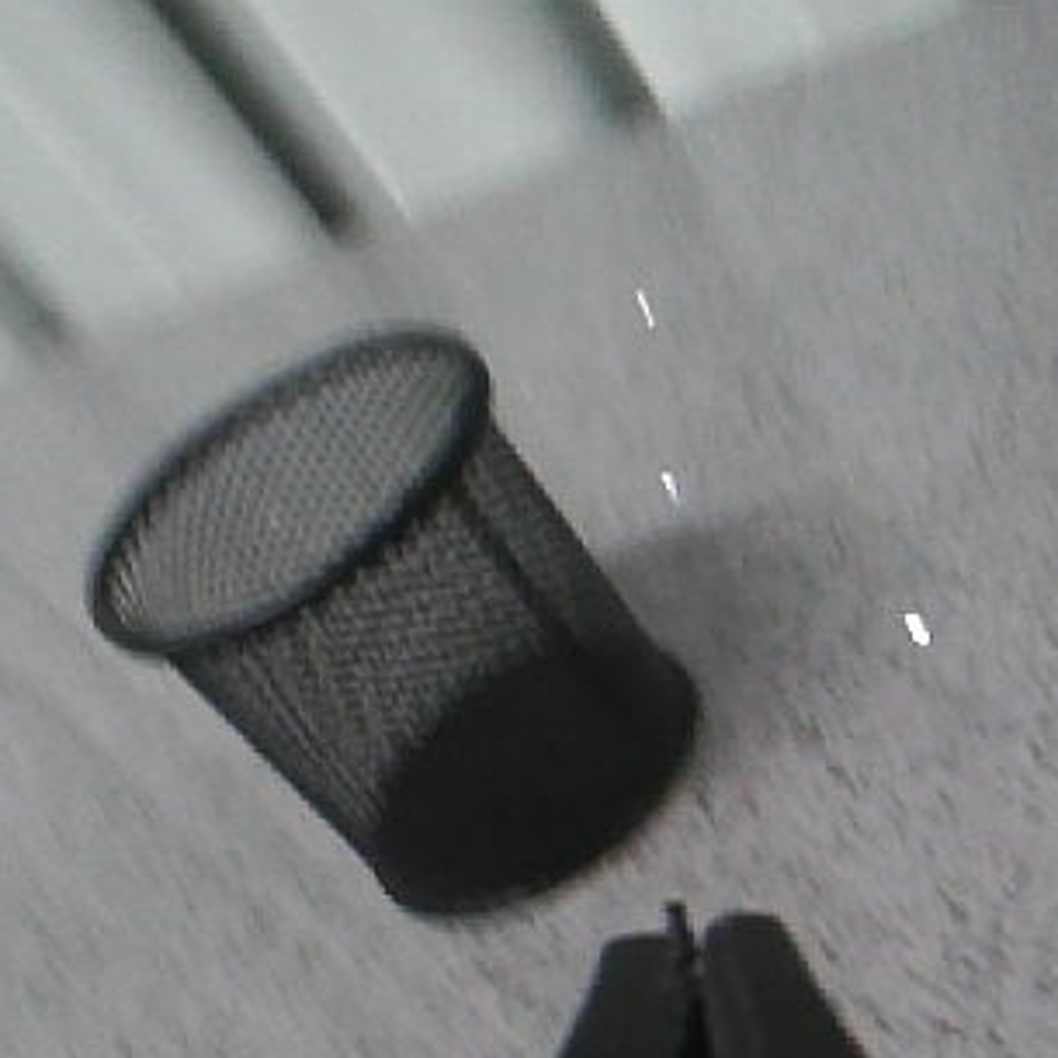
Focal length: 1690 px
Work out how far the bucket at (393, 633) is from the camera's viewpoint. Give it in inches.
12 inches
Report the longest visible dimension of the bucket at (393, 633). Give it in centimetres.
12 centimetres
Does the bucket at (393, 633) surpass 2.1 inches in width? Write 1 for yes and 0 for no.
1
